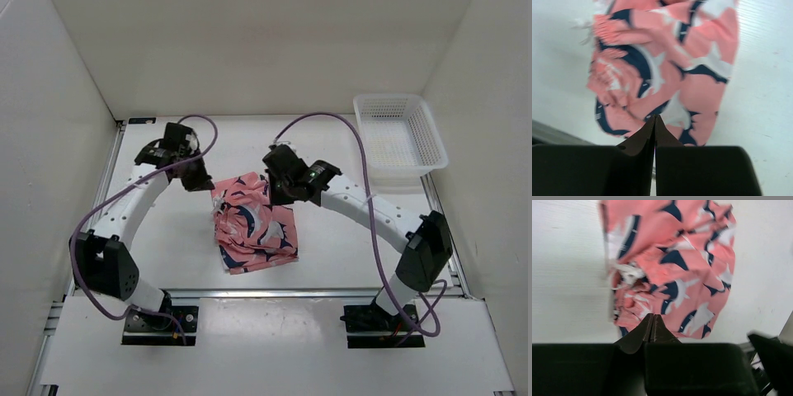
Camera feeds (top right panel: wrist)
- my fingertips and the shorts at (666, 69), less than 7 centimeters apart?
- No
